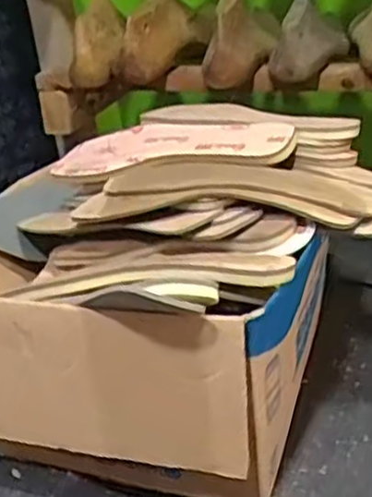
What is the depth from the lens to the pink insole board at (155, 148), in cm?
69.9
